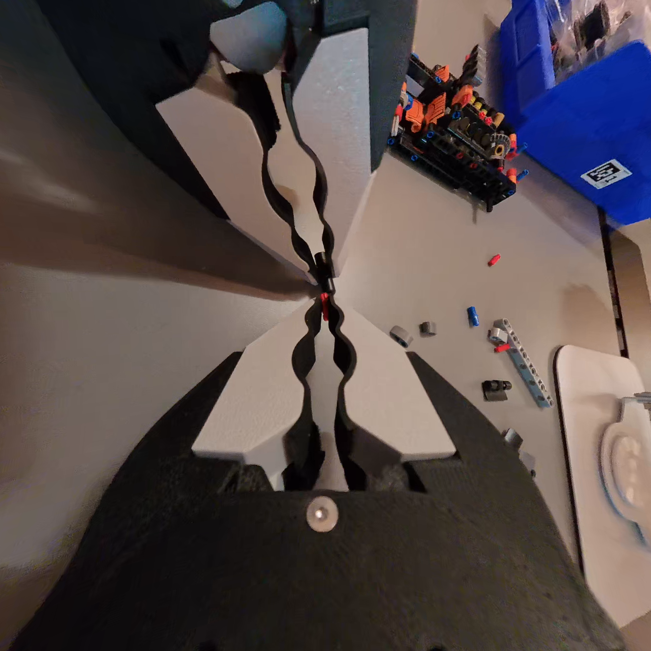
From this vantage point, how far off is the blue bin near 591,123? 26.6 centimeters.
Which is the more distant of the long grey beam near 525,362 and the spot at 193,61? The long grey beam near 525,362.
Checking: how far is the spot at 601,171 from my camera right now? 31.5 centimeters.
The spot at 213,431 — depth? 6.8 centimeters.
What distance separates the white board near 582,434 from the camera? 24.7 centimeters.
